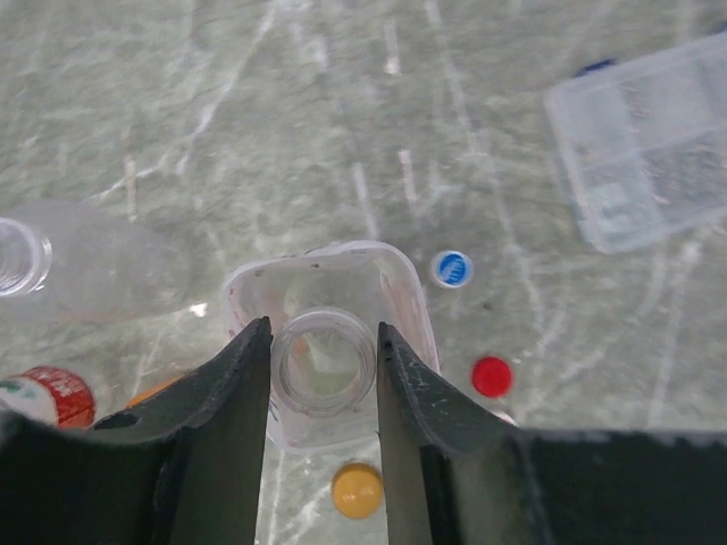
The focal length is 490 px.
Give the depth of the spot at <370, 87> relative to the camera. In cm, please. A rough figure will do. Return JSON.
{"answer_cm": 40}
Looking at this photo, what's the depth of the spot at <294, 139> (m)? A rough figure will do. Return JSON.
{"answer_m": 0.40}
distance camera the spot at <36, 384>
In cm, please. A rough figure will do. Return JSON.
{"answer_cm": 29}
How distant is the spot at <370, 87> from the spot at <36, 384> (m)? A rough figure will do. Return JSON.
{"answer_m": 0.32}
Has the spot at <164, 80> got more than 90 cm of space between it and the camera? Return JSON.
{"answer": false}
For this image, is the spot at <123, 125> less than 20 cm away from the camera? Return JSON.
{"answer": false}
